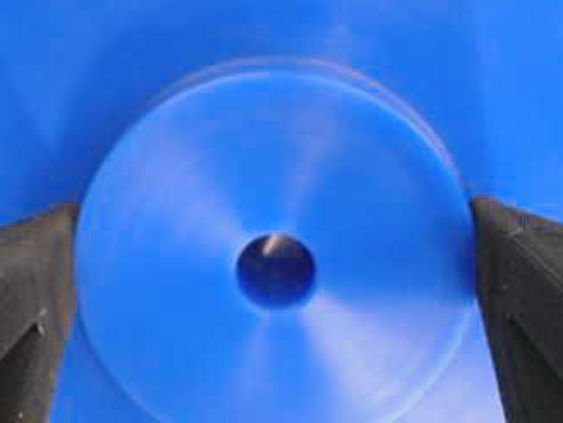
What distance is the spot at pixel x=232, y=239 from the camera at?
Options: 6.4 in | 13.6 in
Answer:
6.4 in
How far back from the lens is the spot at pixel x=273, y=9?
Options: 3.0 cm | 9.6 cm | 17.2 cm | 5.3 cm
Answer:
17.2 cm
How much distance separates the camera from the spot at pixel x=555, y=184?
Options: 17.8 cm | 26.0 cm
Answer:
17.8 cm
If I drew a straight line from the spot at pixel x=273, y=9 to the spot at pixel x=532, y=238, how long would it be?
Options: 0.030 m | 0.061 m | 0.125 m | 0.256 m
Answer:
0.061 m
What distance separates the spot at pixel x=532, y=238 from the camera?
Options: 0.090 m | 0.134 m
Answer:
0.134 m
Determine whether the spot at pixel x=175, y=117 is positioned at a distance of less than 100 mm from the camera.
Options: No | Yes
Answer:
No
